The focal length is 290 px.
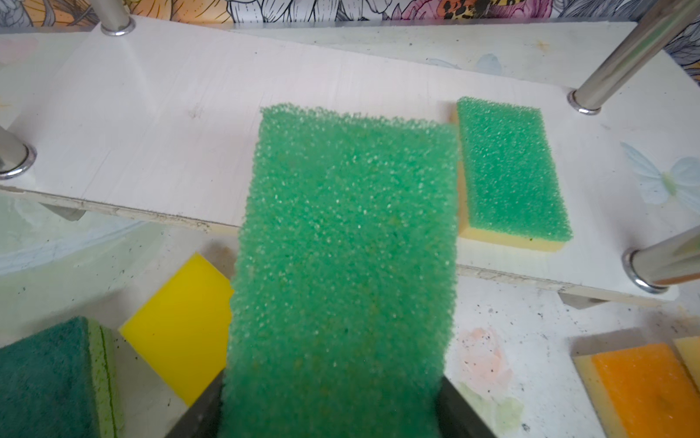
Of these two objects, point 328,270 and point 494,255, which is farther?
point 494,255

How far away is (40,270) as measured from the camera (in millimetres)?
226

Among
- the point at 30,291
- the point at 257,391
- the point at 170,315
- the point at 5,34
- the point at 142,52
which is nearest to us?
the point at 257,391

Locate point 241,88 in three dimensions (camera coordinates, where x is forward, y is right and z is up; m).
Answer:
(0.256, -0.098, 0.109)

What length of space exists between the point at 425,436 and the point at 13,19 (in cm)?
64.1

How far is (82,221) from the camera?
249 millimetres

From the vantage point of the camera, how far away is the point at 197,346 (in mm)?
191

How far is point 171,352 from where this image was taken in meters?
0.187

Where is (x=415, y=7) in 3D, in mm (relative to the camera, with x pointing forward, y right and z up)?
(469, 101, 312)

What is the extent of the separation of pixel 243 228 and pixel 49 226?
11.05 inches

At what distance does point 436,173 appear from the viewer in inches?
3.86

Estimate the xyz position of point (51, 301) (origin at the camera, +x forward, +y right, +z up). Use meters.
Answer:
(0.217, -0.238, -0.062)

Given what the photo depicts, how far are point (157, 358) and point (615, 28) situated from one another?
2.425ft

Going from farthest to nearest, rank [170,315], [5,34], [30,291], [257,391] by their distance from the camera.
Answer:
[5,34], [30,291], [170,315], [257,391]

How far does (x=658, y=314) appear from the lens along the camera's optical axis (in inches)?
11.06

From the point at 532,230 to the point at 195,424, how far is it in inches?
8.24

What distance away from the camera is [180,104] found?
239mm

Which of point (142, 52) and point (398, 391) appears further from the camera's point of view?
point (142, 52)

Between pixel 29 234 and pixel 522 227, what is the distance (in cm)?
39.6

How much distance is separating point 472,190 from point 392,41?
307 mm

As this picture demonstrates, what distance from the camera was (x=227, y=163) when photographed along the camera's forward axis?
0.218 m

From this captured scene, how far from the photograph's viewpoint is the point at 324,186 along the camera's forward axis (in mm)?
93

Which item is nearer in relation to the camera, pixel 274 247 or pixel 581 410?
pixel 274 247
